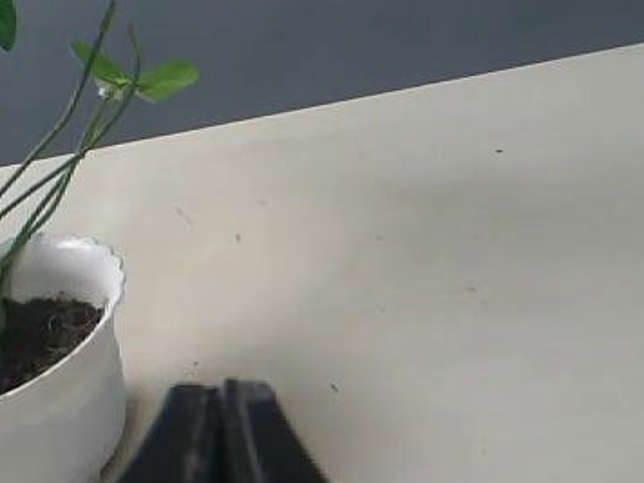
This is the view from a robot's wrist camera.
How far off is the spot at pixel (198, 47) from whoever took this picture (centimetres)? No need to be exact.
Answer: About 98 cm
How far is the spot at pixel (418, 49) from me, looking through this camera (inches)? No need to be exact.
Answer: About 39 in
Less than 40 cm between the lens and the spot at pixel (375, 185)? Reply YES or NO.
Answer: NO
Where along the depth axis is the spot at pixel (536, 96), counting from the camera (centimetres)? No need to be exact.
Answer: About 63 cm
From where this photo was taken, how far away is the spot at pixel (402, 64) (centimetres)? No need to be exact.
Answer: About 101 cm
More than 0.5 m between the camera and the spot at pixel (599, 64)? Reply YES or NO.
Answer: YES
